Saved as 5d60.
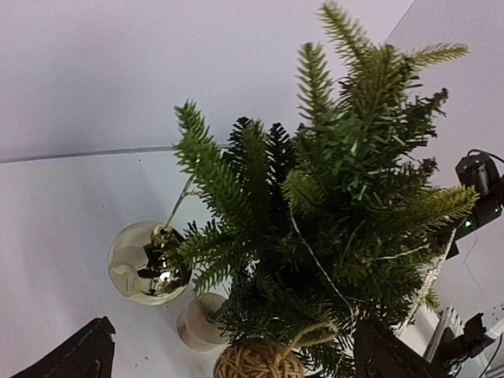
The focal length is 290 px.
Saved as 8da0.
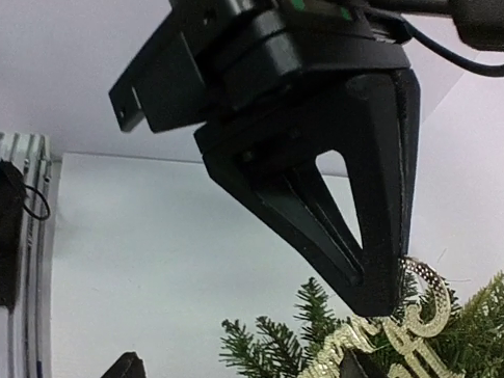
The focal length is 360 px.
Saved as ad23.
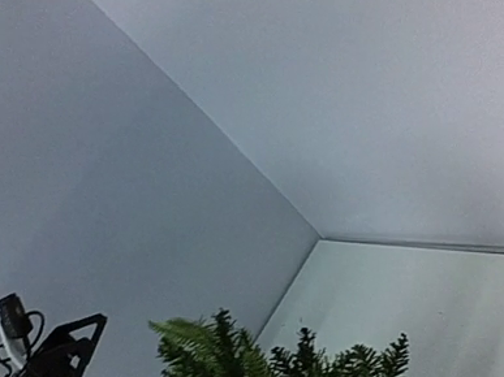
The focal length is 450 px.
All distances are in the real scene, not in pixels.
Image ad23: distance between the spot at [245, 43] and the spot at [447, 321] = 52 centimetres
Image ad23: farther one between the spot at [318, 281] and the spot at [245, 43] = the spot at [318, 281]
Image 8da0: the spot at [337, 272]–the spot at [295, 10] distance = 8 centimetres
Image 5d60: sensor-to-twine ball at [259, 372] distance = 14 centimetres
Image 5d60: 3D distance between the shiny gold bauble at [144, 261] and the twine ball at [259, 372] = 9 centimetres
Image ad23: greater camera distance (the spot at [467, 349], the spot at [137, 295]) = the spot at [137, 295]
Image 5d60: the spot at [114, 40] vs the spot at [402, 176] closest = the spot at [402, 176]
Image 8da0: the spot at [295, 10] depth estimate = 7 centimetres
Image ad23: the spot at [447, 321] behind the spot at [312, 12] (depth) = 9 centimetres
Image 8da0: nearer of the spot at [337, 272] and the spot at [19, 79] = the spot at [337, 272]
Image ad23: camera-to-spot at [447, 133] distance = 56 centimetres
